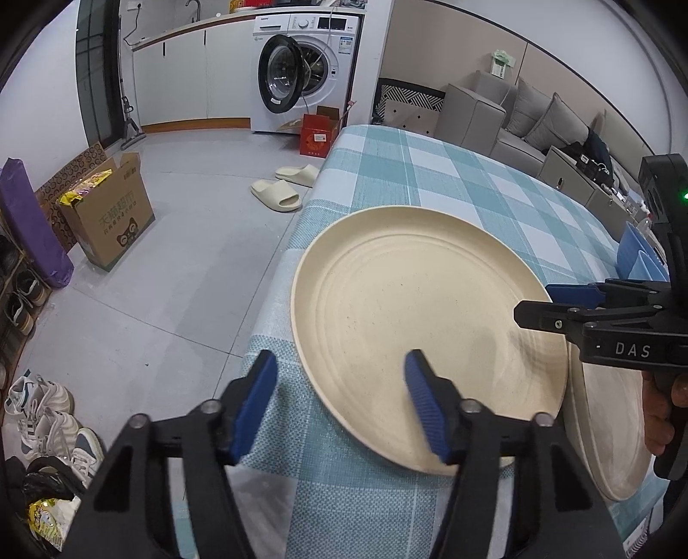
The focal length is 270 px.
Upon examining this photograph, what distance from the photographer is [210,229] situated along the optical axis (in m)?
0.859

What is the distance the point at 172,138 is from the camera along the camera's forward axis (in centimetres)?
143.5

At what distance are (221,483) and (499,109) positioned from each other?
1.533 meters

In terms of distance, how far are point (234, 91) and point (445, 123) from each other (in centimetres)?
145.6

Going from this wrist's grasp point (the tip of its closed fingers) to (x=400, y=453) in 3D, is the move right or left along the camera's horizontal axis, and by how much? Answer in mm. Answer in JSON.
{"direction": "right", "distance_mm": 29}

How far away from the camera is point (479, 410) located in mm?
72

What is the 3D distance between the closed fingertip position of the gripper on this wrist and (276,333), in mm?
44

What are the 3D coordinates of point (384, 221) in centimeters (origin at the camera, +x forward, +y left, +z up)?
(20.1, -3.3, 5.1)

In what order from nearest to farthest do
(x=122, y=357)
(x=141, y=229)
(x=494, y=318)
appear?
1. (x=494, y=318)
2. (x=122, y=357)
3. (x=141, y=229)

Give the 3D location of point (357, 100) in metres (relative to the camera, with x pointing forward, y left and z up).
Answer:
(1.278, -0.094, 1.094)

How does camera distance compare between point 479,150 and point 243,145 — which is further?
point 243,145

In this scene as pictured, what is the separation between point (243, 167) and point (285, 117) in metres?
0.496

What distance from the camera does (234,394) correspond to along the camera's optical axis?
8.2 cm

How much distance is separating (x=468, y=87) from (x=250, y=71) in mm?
1566

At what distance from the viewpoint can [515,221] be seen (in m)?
0.291

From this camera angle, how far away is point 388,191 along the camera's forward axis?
0.275m

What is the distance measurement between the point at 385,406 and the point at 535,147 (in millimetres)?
1985

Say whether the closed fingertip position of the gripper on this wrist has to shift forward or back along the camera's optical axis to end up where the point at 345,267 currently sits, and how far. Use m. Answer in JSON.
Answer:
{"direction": "forward", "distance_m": 0.048}

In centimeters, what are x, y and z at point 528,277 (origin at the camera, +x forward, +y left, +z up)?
(18.1, -15.6, 0.7)

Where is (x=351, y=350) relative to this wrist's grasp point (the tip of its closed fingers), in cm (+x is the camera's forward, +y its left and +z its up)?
(1.5, -0.6, -0.1)

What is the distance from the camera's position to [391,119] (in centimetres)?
176.1

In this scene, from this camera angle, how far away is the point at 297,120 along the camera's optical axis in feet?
4.314

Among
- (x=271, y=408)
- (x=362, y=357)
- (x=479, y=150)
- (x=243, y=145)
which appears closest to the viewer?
(x=271, y=408)

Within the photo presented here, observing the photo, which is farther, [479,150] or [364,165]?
[479,150]

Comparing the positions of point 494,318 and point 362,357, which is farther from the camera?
point 494,318

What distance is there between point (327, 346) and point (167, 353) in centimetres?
62.4

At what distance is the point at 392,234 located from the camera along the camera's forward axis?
20.5cm
